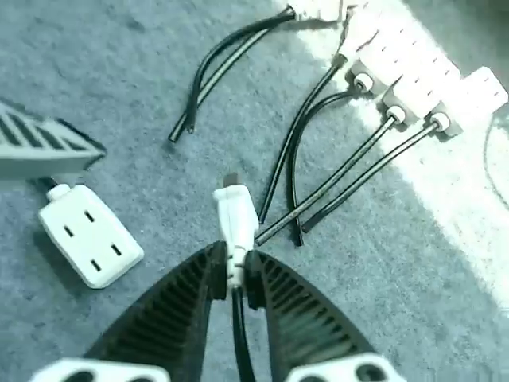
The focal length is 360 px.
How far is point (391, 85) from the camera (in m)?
0.24
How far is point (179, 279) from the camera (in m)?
0.11
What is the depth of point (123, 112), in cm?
21.3
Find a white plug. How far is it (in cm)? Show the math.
Pixel: (87, 232)
Opposite edges: (52, 189), (121, 275)
Size in pixels = sqrt((121 - 52)**2 + (275 - 189)**2) = 110 px
Real size ~ 5.8 cm
Depth = focal length * real size / size in pixels = 360 * 5.8 / 110 = 19.0 cm
